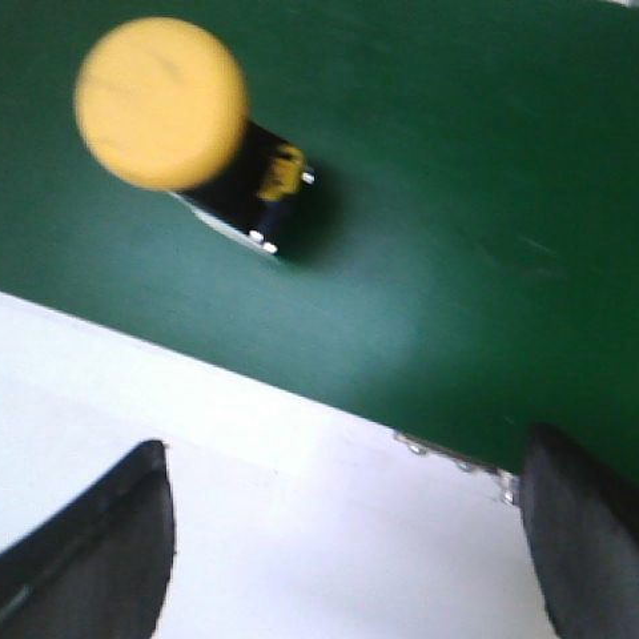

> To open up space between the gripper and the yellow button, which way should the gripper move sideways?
right
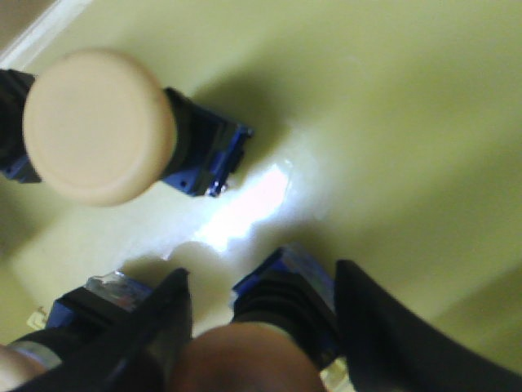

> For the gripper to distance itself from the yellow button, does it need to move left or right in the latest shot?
right
